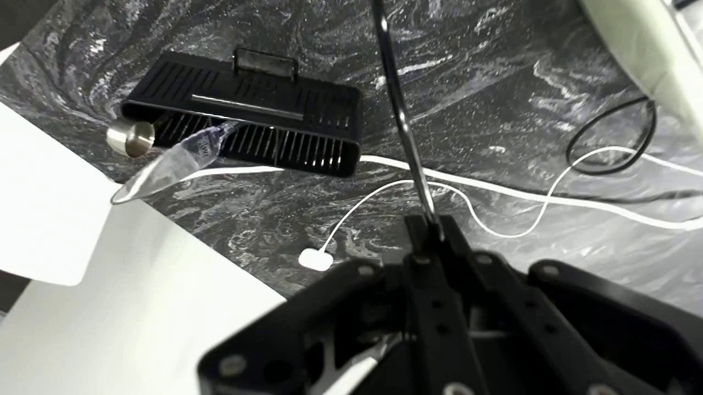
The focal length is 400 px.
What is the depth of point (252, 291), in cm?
87.1
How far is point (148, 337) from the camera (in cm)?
94.5
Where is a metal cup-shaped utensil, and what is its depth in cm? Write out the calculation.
Pixel: (130, 137)
Edge pixels: (127, 156), (134, 121)
Span in pixels = √((134 - 127)² + (156 - 121)²) = 36 px
Real span ≈ 3.8 cm
Distance = focal length · real span / span in pixels = 400 · 3.8 / 36 = 42.2 cm
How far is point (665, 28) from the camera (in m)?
0.294
